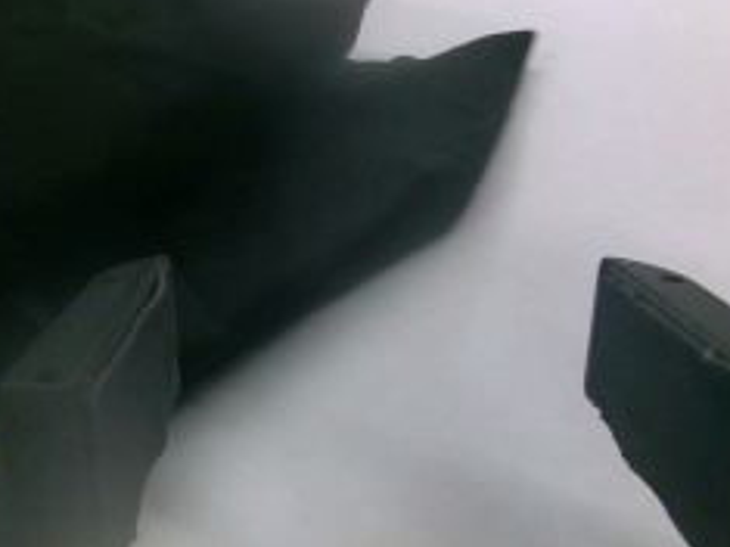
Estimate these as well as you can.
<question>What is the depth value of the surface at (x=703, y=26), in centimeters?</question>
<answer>23.1</answer>
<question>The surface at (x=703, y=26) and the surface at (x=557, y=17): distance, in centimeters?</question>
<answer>4.7</answer>
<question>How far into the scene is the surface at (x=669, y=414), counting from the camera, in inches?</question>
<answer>3.2</answer>
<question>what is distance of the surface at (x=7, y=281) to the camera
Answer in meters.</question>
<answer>0.155</answer>
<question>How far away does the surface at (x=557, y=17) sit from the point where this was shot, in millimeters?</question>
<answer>236</answer>
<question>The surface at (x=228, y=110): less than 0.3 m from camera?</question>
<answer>Yep.</answer>
